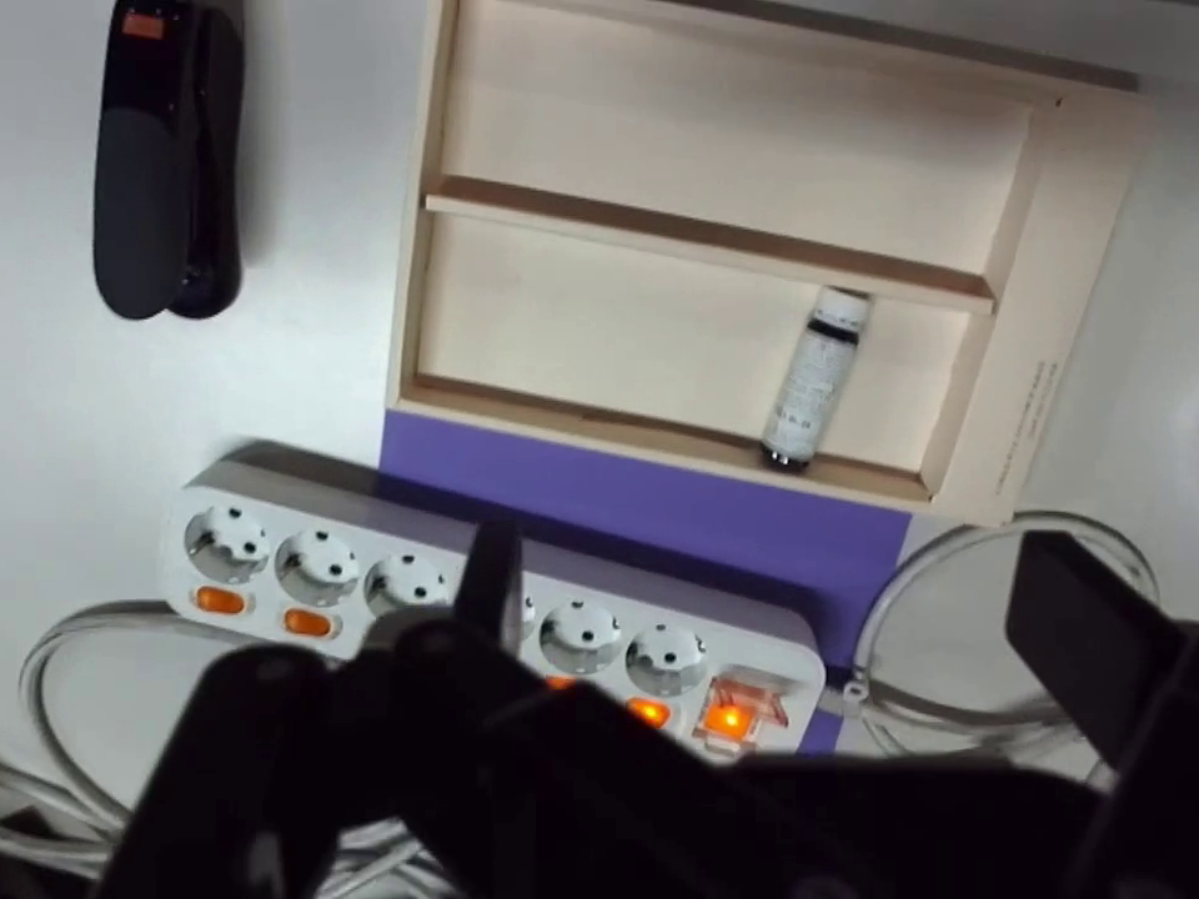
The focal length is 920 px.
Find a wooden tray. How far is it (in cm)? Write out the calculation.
Pixel: (692, 160)
Endpoints: (415, 173), (1082, 306)
Size in the image = √((1082 - 415)² + (306 - 173)²) = 680 px
Physical size ≈ 28.5 cm
Distance from the camera = focal length × physical size / size in the image = 920 × 28.5 / 680 = 38.6 cm
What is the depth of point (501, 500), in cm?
45.4
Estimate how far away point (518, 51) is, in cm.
37.9
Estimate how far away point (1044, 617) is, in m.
0.149
